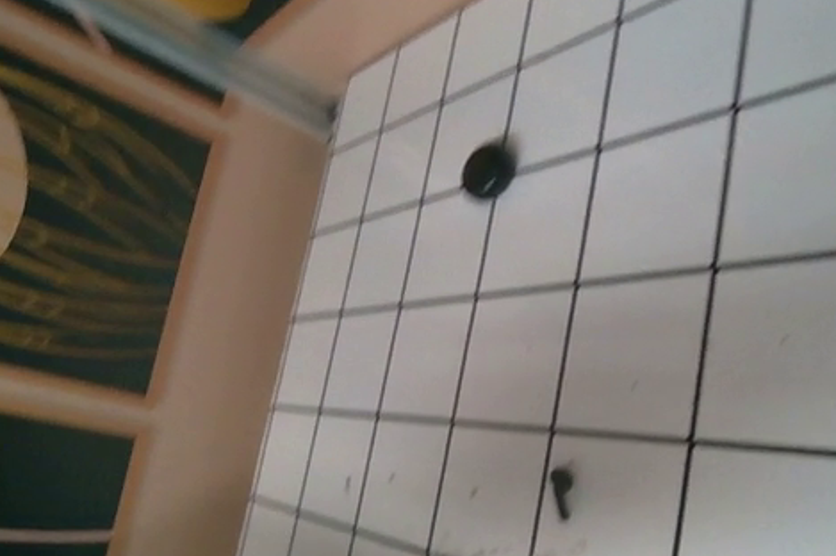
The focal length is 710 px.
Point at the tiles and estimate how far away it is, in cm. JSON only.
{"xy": [788, 392], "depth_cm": 34.9}
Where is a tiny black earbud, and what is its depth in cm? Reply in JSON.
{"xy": [562, 487], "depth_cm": 43.6}
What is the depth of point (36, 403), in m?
0.704
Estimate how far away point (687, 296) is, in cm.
40.7
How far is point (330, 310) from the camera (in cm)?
72.6
